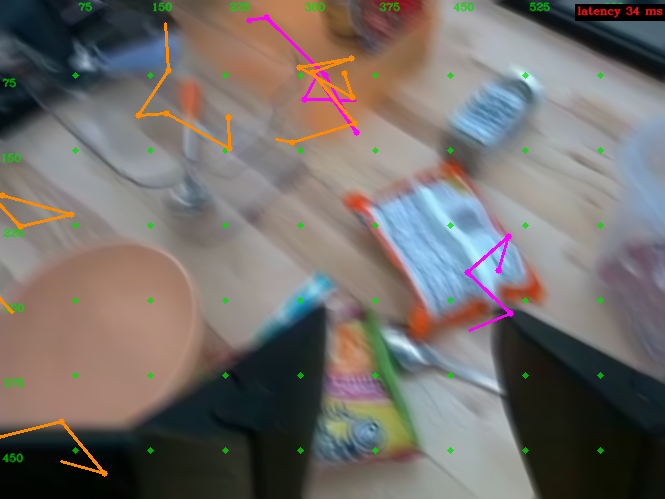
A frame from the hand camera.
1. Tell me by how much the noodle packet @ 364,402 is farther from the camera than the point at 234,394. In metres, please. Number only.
0.273
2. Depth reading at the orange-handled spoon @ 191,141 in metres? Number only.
0.529
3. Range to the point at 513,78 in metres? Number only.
0.471
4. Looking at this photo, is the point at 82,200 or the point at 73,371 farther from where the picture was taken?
point at 82,200
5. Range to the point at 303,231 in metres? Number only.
0.465
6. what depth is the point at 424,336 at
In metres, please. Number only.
0.396
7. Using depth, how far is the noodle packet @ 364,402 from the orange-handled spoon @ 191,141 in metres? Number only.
0.328
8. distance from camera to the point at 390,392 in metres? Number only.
0.352
